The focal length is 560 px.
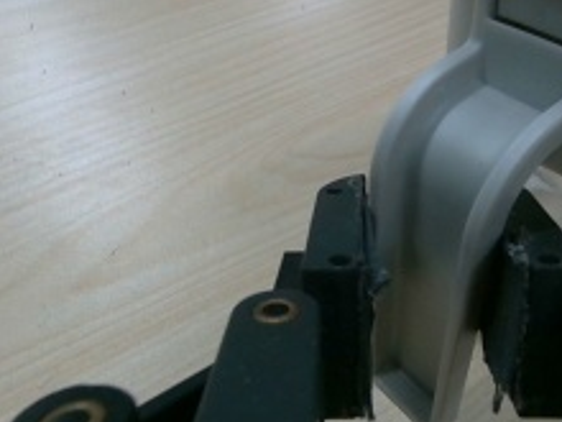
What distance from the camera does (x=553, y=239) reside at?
7.5 cm

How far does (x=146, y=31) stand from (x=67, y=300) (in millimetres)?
176

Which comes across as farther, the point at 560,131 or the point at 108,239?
the point at 108,239

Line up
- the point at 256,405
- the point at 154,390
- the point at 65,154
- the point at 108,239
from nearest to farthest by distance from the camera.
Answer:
1. the point at 256,405
2. the point at 154,390
3. the point at 108,239
4. the point at 65,154

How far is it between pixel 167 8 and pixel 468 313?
29.6 cm

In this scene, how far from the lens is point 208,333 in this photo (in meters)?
0.166

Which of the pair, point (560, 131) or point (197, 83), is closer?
point (560, 131)

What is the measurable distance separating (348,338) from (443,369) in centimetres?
1.9

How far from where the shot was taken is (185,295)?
0.580ft

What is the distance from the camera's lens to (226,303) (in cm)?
17.2

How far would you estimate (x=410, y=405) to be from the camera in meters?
0.092

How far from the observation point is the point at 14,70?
0.295m

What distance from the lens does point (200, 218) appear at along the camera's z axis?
0.200 metres

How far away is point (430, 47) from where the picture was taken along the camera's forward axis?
26.1 cm

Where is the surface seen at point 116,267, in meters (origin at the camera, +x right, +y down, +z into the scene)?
(-0.051, 0.018, 0.190)

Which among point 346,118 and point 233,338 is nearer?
point 233,338

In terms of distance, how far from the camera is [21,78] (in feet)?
0.948

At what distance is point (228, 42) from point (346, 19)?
63 millimetres

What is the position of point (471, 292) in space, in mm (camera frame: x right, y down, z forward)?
(27, 12, 76)

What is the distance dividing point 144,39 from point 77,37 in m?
0.039

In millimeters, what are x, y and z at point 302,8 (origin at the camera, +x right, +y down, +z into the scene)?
(13, -113, 308)

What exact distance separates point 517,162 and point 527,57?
0.048 feet

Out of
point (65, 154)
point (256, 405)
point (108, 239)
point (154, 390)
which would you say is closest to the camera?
point (256, 405)
